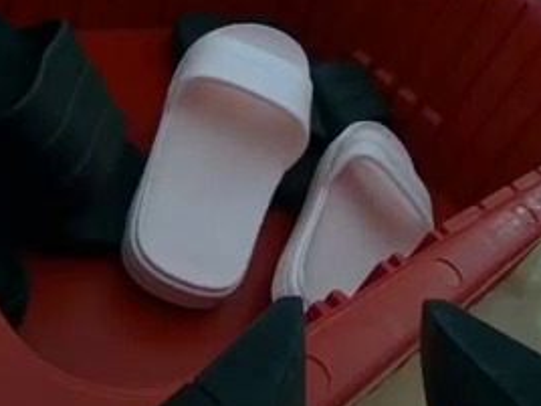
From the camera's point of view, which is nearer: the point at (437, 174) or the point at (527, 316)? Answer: the point at (527, 316)
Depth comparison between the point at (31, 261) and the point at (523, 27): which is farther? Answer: the point at (523, 27)
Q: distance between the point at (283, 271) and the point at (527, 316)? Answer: 24.0 cm
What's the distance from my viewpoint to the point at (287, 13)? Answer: 71.4 cm
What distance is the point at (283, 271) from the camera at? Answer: 43.8 cm
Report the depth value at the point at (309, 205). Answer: 48.1 cm
